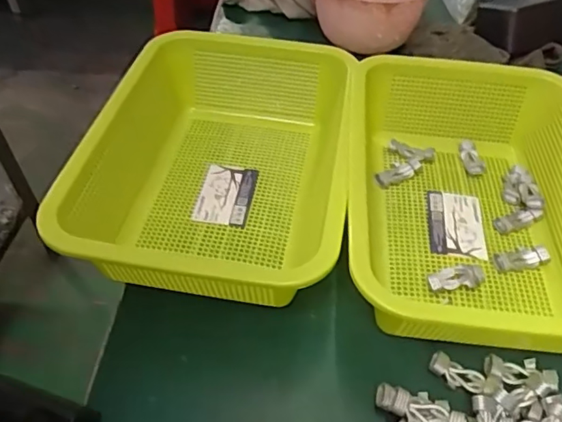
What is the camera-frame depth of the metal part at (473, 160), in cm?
48.0
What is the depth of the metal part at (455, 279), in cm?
38.9
